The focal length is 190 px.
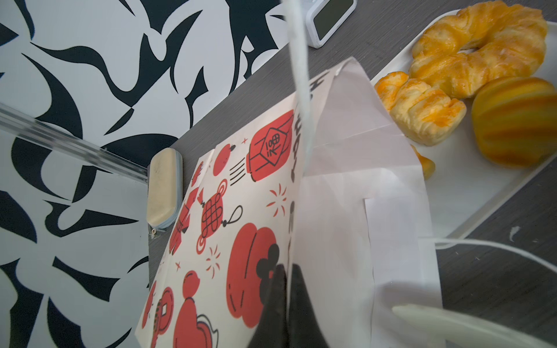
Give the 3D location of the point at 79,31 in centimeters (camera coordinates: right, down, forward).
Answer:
(-39.1, -23.8, 36.7)

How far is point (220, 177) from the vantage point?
19.7 centimetres

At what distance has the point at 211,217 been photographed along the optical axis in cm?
17.7

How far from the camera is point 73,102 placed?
0.43 m

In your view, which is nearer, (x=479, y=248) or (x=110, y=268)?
(x=479, y=248)

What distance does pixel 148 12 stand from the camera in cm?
39.1

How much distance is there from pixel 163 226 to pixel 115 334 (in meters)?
0.19

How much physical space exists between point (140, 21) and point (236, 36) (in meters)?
0.20

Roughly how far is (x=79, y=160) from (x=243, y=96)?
43.1 centimetres

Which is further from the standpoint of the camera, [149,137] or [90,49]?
[149,137]

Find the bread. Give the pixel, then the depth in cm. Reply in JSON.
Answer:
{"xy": [422, 111], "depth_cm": 23.2}

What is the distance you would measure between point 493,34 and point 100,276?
2.436 ft

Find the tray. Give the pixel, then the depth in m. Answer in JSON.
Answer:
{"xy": [470, 193], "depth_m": 0.220}

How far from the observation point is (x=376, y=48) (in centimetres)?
36.6

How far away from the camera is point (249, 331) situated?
3.92 inches

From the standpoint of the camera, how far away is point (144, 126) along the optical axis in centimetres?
52.5

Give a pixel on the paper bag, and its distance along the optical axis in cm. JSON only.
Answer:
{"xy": [247, 211], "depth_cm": 13.7}

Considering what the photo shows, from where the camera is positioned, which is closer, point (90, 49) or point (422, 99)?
point (422, 99)

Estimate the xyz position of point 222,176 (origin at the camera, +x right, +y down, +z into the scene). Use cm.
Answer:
(-6.3, 0.9, 19.5)

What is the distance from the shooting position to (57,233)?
0.37 meters
